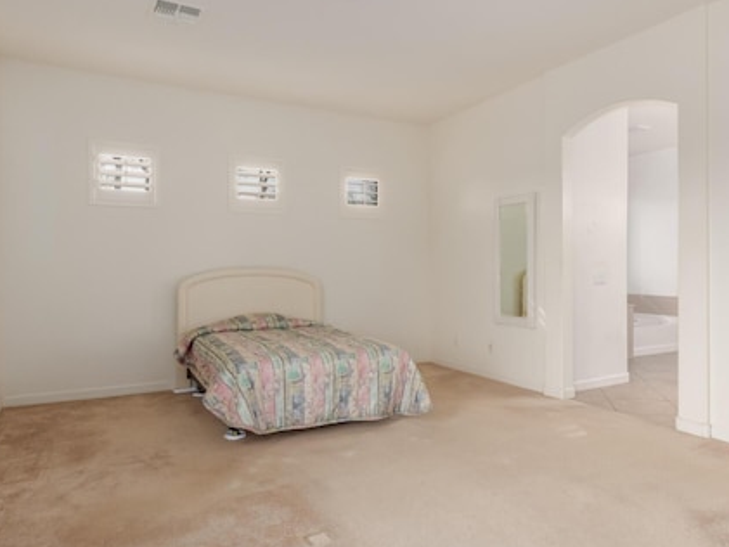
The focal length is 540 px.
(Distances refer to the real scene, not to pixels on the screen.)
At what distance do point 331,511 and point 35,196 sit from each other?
3.90 m

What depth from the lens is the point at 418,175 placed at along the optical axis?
665cm

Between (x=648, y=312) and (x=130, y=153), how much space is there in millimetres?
7534

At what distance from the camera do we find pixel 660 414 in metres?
4.27

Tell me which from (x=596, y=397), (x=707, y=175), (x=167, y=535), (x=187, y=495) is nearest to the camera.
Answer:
(x=167, y=535)

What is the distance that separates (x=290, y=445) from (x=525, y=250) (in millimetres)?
2928

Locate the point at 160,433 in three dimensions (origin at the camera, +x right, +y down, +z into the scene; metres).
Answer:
(-1.46, 1.14, 3.84)

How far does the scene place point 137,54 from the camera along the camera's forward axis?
444 centimetres

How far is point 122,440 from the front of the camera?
368 centimetres

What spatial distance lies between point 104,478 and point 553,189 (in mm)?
4122

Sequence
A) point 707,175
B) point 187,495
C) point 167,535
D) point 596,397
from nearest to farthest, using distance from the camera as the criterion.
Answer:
point 167,535
point 187,495
point 707,175
point 596,397

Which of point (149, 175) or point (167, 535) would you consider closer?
point (167, 535)

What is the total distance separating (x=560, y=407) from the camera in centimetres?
446

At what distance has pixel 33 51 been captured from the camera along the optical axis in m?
4.41

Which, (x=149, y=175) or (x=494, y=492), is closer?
(x=494, y=492)

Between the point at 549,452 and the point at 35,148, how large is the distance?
4.81m

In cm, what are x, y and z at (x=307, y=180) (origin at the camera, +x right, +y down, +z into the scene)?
(-63, -102, 592)

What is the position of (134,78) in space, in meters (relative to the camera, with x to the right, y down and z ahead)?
(-2.16, -1.83, 5.03)

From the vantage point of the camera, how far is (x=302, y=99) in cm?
563

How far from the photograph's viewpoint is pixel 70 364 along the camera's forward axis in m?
4.81

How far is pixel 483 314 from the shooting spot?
5750 millimetres

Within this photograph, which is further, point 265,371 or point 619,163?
point 619,163

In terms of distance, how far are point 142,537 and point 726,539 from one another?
8.25ft
